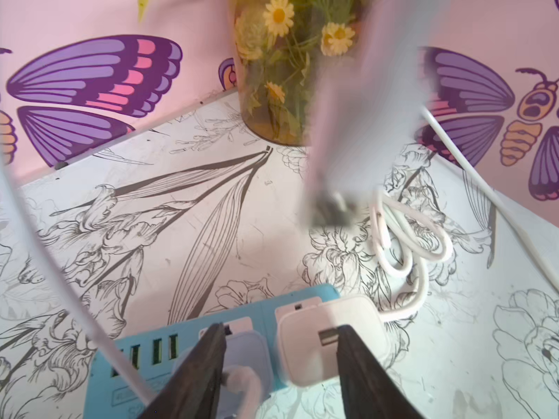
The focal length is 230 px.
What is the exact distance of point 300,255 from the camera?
0.711ft

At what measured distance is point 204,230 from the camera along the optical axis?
8.87 inches

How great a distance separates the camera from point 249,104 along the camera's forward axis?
27.9 centimetres

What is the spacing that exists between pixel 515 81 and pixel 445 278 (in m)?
0.217

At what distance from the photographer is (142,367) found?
14.1cm

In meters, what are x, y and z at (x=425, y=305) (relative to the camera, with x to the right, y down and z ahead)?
(0.123, 0.076, 0.199)

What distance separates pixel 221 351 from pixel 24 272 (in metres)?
0.214

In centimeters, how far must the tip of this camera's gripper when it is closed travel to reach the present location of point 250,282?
10.9

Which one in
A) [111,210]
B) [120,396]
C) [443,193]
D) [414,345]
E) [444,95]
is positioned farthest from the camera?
[444,95]

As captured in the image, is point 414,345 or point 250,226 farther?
point 250,226

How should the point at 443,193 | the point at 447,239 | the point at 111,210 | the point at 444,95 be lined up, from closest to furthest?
the point at 447,239
the point at 111,210
the point at 443,193
the point at 444,95

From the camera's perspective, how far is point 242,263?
21.0 centimetres

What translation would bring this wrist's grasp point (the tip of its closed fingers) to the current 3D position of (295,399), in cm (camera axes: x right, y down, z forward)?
(0.9, 7.1, 6.5)

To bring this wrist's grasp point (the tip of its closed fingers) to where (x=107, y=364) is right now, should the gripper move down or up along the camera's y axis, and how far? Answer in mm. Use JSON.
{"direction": "down", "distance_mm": 36}

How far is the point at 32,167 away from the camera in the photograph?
0.875 ft

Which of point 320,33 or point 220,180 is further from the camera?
point 220,180

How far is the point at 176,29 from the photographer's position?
286 mm

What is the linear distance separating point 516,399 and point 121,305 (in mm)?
298

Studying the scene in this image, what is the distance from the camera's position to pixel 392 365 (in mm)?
175

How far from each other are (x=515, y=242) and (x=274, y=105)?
11.18 inches

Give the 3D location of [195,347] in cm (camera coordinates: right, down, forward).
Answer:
(-2.8, 4.4, 8.1)

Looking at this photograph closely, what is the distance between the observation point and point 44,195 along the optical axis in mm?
236

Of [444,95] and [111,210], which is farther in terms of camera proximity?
[444,95]

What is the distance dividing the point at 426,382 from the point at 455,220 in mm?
154

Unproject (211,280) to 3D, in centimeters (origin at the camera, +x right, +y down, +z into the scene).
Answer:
(-5.8, 5.6, 20.1)

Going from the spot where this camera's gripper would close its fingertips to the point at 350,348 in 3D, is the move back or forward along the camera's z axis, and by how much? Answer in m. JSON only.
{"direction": "back", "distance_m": 0.017}

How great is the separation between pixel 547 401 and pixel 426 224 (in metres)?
0.137
